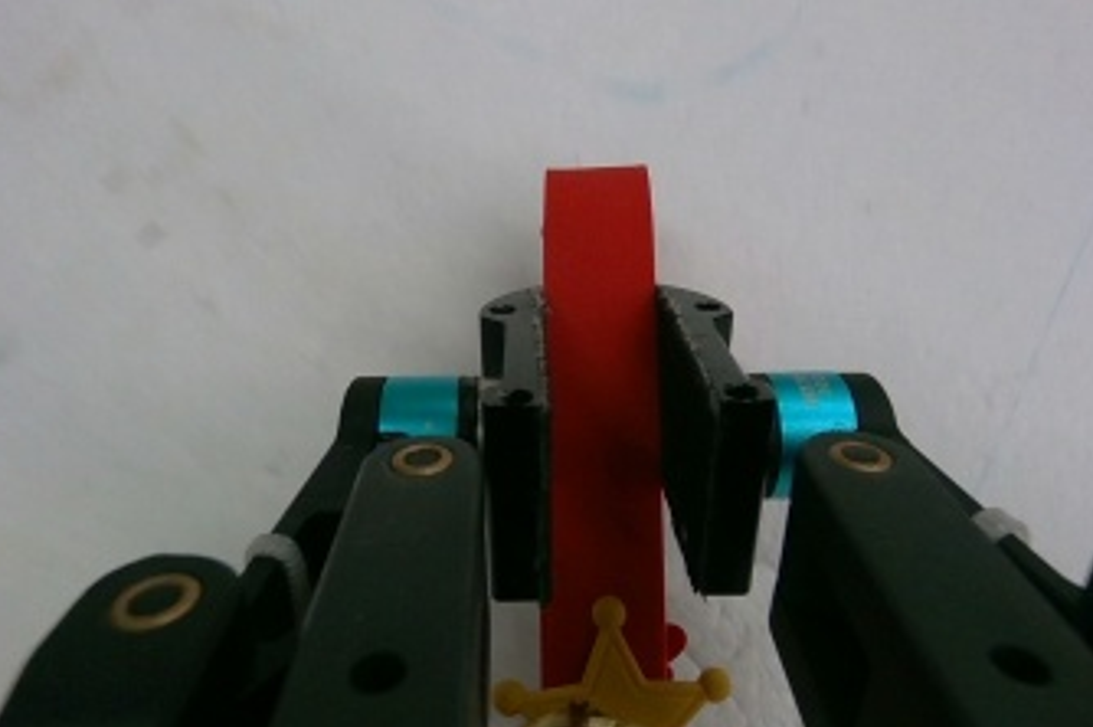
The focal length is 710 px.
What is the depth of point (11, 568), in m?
0.112
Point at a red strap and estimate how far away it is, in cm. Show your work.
Pixel: (597, 224)
Endpoints: (607, 168), (607, 594)
Span in pixels = 594 - 168 = 426 px
Actual span: about 6.3 cm
Depth = focal length * actual span / span in pixels = 710 * 6.3 / 426 = 10.5 cm
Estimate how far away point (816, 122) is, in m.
0.143
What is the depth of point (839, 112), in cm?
14.4
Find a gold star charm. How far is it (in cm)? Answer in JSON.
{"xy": [613, 718], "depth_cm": 9.2}
